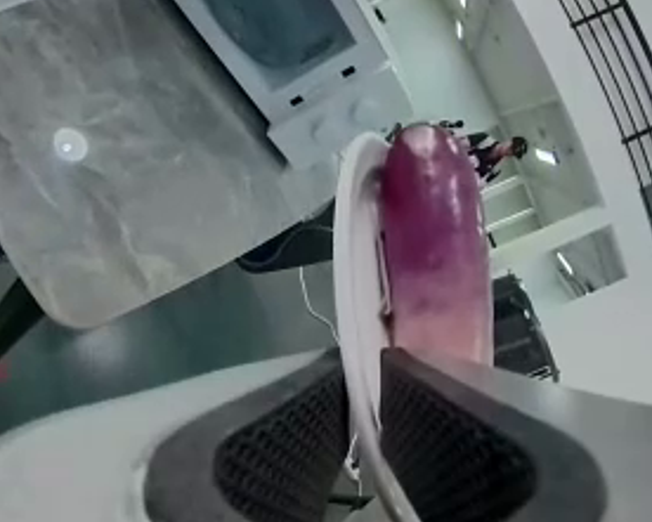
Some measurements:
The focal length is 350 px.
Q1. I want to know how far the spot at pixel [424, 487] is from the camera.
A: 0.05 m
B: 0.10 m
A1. B

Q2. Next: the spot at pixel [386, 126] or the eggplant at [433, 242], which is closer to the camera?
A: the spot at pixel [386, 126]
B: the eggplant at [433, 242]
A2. B

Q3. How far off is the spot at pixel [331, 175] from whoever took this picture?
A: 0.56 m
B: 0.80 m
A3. B

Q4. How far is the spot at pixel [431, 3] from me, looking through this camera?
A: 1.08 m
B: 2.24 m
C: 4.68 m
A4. C

